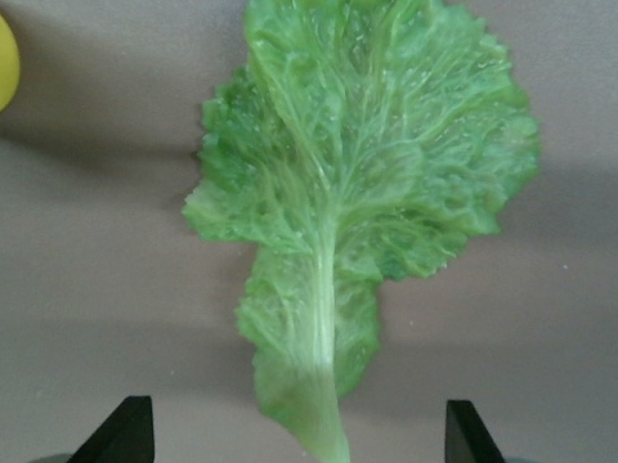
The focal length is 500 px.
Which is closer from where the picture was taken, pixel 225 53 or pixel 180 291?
pixel 225 53

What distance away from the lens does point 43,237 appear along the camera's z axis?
203 mm

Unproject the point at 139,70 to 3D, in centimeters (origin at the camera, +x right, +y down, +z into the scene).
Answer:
(-6.1, -5.8, 18.1)

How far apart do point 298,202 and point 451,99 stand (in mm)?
64

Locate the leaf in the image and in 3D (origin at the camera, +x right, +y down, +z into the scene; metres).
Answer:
(359, 189), at (0.017, -0.014, 0.170)

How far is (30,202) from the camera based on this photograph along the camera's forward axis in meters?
0.199

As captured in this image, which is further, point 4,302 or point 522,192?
point 4,302

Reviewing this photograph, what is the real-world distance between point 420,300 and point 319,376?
5.2 cm

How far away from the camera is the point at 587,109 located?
17.4 centimetres

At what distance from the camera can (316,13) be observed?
6.26 inches

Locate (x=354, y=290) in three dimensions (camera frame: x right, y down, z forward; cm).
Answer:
(1.8, 2.2, 19.0)

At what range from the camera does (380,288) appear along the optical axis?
201 millimetres

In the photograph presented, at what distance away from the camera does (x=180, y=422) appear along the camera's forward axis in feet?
0.738

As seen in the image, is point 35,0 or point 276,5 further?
point 35,0

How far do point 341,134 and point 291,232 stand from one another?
3.8cm

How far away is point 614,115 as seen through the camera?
0.174 meters

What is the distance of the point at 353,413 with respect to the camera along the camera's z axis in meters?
0.218

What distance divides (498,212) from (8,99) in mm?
185
